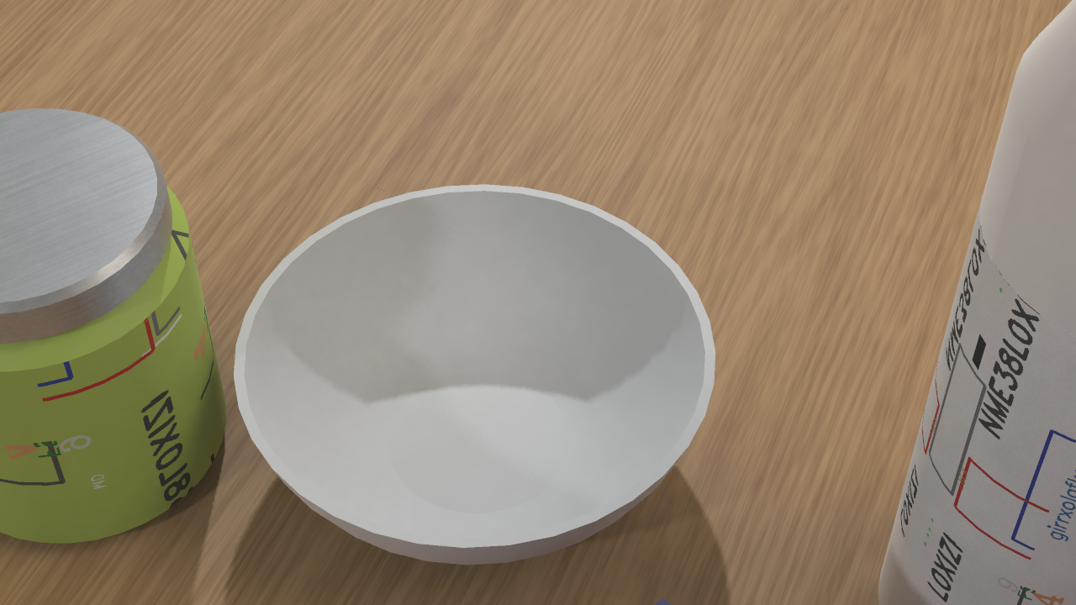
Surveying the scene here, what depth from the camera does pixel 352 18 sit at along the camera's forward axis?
26.08 inches

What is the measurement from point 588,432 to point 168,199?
0.485 feet

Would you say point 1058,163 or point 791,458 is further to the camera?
point 791,458

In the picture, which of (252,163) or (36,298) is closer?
(36,298)

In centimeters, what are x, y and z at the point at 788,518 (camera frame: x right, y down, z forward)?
(7.5, 6.5, 49.7)

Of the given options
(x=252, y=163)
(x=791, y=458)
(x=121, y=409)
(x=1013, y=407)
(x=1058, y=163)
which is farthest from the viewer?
(x=252, y=163)

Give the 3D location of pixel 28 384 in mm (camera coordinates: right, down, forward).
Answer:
(-132, 21, 432)

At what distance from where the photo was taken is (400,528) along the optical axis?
483mm

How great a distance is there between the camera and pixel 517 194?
0.526 m

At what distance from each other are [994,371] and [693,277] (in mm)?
201

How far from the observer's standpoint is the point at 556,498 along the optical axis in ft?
1.629

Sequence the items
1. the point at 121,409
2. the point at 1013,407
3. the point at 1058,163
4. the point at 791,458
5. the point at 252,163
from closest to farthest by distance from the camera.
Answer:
the point at 1058,163, the point at 1013,407, the point at 121,409, the point at 791,458, the point at 252,163

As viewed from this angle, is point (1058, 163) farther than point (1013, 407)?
No

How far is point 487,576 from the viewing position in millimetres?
483

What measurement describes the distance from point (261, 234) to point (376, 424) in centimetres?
10.0

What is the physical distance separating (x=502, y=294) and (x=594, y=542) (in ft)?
0.298

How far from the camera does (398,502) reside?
1.625ft

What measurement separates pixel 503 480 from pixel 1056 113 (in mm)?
226

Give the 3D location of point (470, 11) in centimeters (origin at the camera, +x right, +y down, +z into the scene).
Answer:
(-2.7, -11.6, 66.5)

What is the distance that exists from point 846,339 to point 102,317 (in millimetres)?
242

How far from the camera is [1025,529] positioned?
39.2cm

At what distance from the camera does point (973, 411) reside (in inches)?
15.19

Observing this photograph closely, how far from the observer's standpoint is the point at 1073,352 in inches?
13.73
